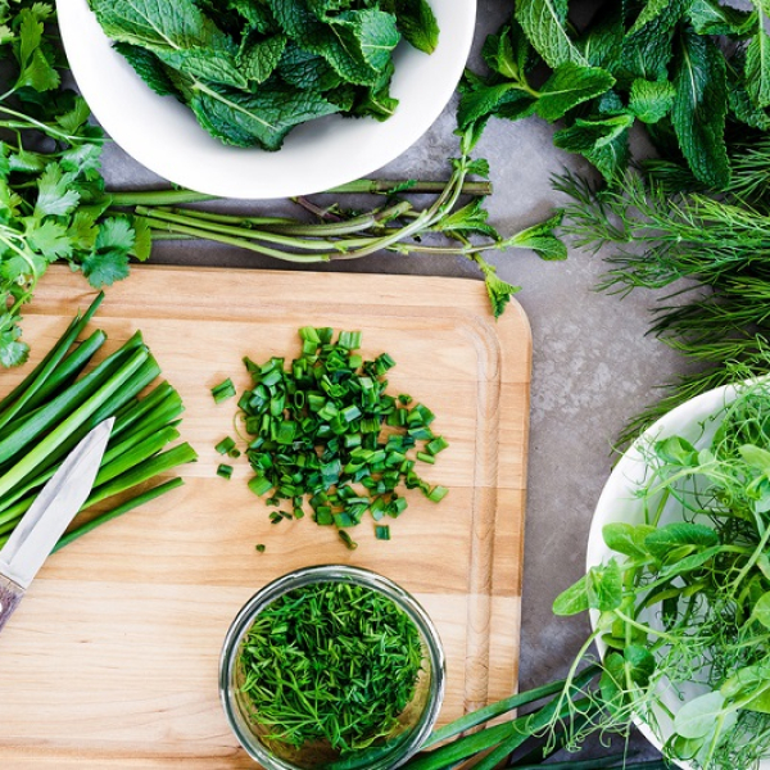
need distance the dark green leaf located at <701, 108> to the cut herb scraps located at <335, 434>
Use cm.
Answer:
19.9 cm
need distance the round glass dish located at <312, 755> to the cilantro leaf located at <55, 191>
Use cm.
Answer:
25.4 cm
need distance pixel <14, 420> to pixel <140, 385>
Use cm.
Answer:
5.4 cm
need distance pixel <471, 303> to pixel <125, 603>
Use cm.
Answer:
19.3 cm
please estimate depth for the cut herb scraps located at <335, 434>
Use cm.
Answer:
59.0 cm
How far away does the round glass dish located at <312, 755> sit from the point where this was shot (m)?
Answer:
0.591 m
